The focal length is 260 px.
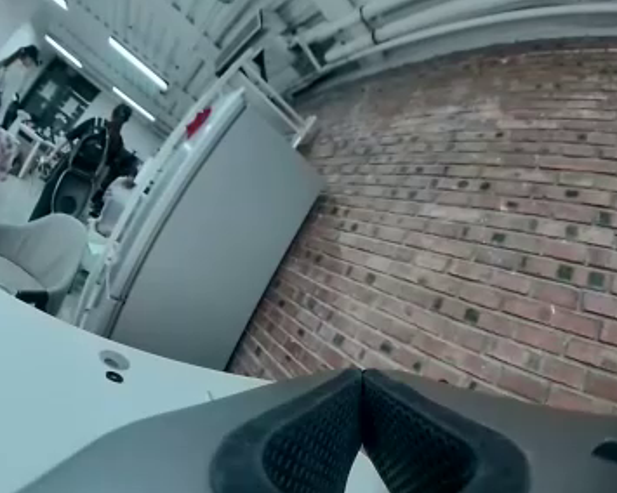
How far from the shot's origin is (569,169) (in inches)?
20.64

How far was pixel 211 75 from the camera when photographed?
3.227 m

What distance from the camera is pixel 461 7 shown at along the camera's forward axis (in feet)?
2.832

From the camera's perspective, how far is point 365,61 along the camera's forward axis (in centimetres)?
175.2

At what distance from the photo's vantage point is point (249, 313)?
1113 millimetres

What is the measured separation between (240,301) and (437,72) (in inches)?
60.23

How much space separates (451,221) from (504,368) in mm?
465

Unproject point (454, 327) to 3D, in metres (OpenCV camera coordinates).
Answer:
(0.378, 0.219, 0.607)

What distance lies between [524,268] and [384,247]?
456mm

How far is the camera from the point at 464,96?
0.945 m

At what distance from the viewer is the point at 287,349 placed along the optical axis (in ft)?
3.223

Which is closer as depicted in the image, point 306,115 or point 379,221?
point 379,221

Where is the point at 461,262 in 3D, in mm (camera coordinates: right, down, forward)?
(435, 50, 670)

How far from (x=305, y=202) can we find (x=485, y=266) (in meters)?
0.778

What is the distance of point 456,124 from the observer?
908 millimetres

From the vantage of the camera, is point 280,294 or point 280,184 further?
point 280,294

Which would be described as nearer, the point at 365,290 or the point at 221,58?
the point at 365,290

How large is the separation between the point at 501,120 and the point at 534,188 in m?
0.357

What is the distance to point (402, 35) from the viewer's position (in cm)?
120.3

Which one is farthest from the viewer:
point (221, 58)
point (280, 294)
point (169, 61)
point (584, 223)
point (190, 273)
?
point (169, 61)

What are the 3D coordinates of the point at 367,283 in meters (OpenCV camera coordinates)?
(0.198, 0.129, 0.871)

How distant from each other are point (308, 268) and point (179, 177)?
59.8 cm

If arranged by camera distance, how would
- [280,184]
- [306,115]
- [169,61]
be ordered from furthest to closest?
[169,61], [306,115], [280,184]
